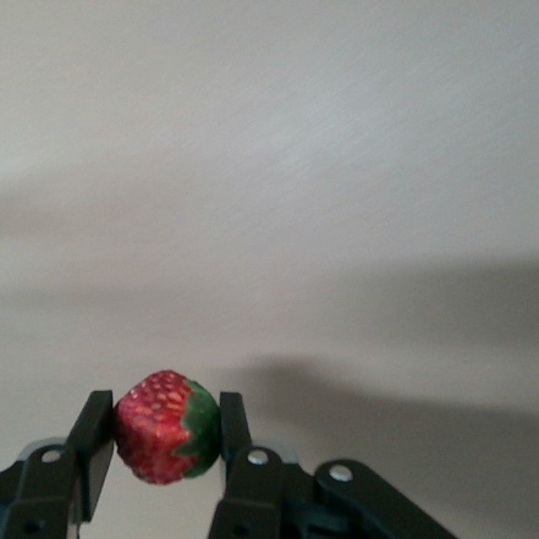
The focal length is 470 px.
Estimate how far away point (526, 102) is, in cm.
16.0
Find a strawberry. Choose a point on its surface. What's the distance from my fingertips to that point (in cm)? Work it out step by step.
Where the fingertips would meet: pixel (168, 419), depth ≈ 16.4 cm
Strawberry: pixel (168, 423), depth ≈ 13.3 cm
Ahead = object depth − fingertip depth = 13.3 − 16.4 = -3.1 cm
Right of the fingertips ≈ 0.2 cm
Down from the fingertips ≈ -1.0 cm
Total distance = √(ahead² + right² + down²) = √((-3.1)² + 0.2² + (-1.0)²) = 3.3 cm
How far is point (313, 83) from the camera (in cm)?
19.2
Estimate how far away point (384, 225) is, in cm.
18.5
